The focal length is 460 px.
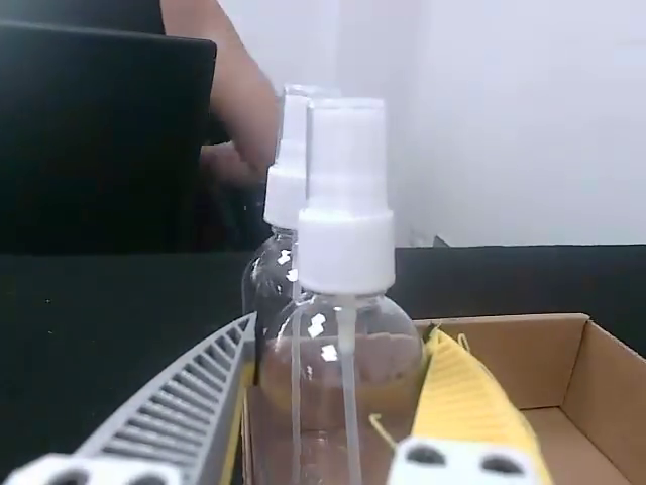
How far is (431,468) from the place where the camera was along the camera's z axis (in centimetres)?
7.1

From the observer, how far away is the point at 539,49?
874mm

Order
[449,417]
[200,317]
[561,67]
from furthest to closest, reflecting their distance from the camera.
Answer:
[561,67]
[200,317]
[449,417]

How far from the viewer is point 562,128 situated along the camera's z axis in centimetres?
82.5

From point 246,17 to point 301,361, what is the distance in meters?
1.55

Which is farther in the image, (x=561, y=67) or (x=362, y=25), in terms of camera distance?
(x=362, y=25)

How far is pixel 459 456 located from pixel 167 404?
0.05m

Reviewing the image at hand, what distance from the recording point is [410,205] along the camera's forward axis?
1397 millimetres

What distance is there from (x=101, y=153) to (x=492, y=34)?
0.86m

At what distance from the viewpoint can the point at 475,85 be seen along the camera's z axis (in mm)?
1064

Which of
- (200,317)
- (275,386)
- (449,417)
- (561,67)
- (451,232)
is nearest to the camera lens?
(449,417)

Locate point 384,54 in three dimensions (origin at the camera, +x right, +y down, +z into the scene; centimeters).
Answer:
(22.0, -54.5, 137.9)

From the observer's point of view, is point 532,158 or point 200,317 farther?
point 532,158

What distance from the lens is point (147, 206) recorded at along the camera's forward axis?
0.58 m

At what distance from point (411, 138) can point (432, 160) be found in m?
0.14

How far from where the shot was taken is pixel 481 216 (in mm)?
1064

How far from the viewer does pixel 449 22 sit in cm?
115.1

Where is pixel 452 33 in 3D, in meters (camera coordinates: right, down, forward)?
(0.351, -0.499, 1.139)

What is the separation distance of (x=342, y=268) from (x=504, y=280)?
316mm

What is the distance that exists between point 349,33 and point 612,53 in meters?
0.82

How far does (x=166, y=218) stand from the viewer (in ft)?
1.95

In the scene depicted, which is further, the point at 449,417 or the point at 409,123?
the point at 409,123

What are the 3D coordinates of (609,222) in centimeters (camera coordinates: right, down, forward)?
(48.0, -2.1, 74.0)
